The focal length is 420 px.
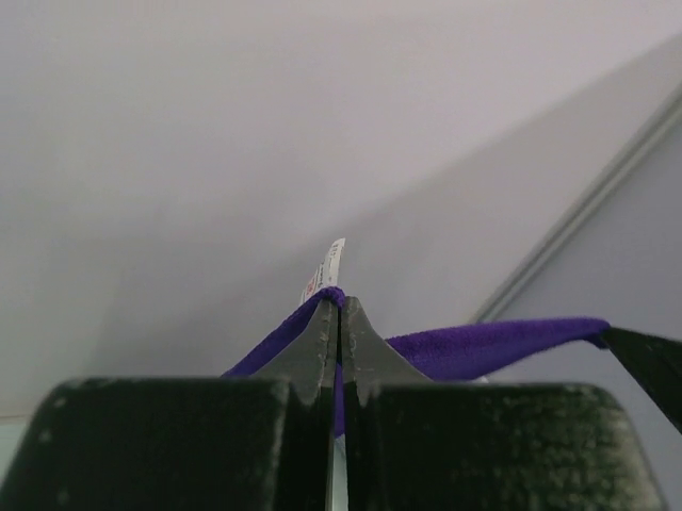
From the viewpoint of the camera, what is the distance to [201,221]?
1.334ft

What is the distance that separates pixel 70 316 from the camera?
0.431 m

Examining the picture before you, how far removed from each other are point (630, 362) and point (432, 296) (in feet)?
1.355

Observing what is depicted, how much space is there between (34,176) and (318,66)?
23.8 centimetres

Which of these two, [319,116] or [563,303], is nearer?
[319,116]

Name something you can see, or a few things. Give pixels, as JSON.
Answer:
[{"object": "purple cloth", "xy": [480, 345]}, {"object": "small white tag", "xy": [333, 261]}]

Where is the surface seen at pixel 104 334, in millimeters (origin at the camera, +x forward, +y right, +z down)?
(471, -270, 92)

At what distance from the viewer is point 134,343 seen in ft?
1.639

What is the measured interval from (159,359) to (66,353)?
10.5cm

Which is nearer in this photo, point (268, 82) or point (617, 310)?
point (268, 82)

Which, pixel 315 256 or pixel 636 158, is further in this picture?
pixel 636 158

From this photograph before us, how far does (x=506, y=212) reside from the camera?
63.0cm

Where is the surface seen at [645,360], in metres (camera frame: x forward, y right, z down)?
(0.290, 0.216, 0.075)

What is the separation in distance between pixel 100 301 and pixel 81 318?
0.031 meters

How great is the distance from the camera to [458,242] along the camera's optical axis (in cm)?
62.4

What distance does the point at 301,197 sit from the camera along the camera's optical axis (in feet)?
1.429

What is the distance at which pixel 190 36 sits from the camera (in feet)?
0.966

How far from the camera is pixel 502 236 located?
2.205 ft
